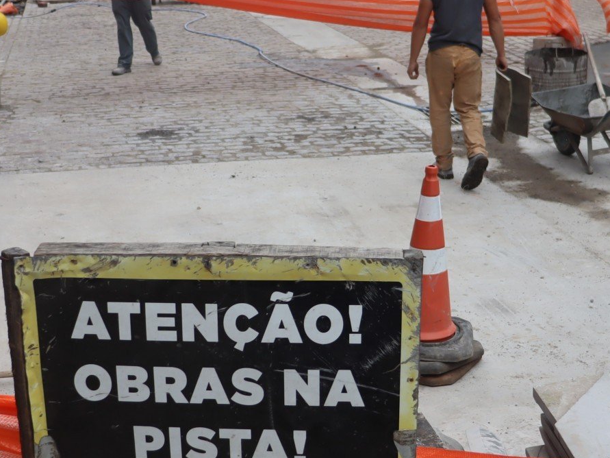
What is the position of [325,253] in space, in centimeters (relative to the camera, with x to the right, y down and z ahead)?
(4, 5, 204)

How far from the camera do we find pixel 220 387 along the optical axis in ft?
6.99

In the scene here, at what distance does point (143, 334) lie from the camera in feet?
6.97

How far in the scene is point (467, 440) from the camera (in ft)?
15.1

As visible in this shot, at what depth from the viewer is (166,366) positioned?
84.1 inches

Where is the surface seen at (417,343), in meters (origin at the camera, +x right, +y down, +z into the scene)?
(0.22, 0.22, 2.02)

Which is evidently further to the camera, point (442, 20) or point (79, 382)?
point (442, 20)

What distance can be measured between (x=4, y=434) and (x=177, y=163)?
6.98 m

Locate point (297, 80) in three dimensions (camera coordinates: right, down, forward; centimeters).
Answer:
(-9, -187, 1358)

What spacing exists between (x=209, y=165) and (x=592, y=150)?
3296 millimetres

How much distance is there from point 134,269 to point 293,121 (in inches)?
359

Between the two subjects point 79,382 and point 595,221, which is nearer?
point 79,382

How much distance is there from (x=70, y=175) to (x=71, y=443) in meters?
7.18

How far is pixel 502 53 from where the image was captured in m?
8.65

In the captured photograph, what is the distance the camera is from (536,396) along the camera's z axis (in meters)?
3.93

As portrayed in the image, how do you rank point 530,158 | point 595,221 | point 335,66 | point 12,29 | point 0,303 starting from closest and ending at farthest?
1. point 0,303
2. point 595,221
3. point 530,158
4. point 335,66
5. point 12,29

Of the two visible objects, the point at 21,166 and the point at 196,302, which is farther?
the point at 21,166

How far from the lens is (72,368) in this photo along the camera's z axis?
7.08 ft

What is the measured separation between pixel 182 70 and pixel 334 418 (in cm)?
1255

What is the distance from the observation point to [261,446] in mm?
2156

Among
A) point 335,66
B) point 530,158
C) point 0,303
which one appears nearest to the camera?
point 0,303

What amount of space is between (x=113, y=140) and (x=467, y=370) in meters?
5.94

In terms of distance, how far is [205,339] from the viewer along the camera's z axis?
6.94 feet
